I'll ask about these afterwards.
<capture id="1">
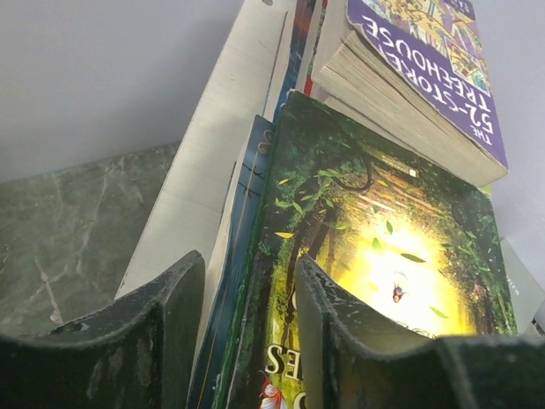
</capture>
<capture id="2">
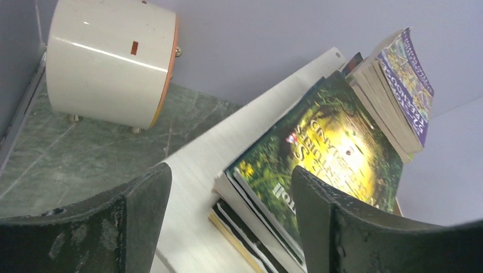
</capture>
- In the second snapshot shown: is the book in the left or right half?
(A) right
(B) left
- A
